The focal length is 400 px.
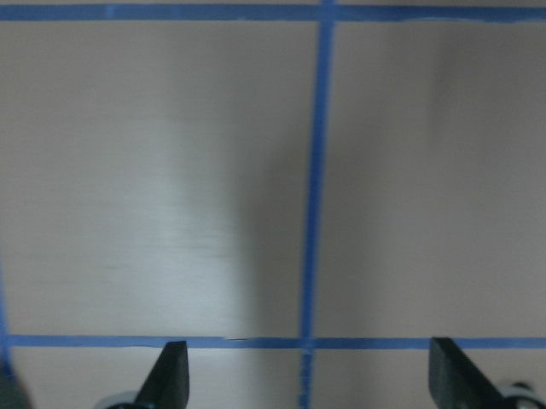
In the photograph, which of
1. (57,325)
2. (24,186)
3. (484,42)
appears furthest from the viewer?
(57,325)

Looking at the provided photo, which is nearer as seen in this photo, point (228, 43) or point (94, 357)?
point (228, 43)

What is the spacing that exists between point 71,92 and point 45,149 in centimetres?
4.2

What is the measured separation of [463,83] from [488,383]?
19.6cm

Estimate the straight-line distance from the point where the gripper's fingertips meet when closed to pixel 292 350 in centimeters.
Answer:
14.3

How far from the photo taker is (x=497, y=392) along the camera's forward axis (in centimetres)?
11.1

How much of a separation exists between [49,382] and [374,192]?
11.03 inches

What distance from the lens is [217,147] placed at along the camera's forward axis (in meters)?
0.259

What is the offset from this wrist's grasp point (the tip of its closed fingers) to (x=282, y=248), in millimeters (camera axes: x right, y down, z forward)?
(-7, -28, 115)

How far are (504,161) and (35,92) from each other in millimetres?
307

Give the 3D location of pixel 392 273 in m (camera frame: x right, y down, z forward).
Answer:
(0.082, 0.047, 0.280)

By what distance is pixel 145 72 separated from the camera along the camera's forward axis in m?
0.248

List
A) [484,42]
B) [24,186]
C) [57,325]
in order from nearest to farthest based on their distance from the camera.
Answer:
[484,42] → [24,186] → [57,325]

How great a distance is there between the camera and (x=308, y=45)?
0.800 feet

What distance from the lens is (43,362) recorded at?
29.6 centimetres

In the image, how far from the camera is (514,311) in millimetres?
287

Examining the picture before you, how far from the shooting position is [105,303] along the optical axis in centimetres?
28.5

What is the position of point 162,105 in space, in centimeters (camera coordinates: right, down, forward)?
(-7.2, -6.4, 25.2)

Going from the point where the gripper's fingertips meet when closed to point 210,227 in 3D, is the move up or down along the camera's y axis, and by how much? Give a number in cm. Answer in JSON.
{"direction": "up", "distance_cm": 4.2}

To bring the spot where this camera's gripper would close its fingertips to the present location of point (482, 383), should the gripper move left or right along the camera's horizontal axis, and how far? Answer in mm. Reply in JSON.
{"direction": "right", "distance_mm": 47}

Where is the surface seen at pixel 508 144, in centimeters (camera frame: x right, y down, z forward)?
(15.3, -4.0, 25.9)

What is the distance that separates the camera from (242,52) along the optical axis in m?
0.245

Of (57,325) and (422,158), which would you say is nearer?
(422,158)

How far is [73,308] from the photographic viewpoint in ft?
0.937

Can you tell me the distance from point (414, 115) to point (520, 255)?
0.415ft

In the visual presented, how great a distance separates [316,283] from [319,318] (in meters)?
0.028

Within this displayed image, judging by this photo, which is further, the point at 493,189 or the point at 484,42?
the point at 493,189
